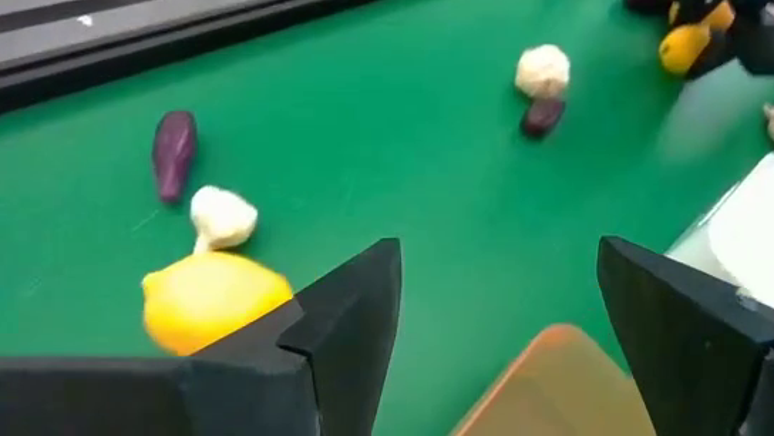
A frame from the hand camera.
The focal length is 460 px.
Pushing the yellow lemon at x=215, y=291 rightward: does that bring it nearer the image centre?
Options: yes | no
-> yes
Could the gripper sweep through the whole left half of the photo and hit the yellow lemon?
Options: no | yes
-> yes
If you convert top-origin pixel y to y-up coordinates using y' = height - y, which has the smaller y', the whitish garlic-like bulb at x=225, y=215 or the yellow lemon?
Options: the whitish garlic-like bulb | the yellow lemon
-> the yellow lemon
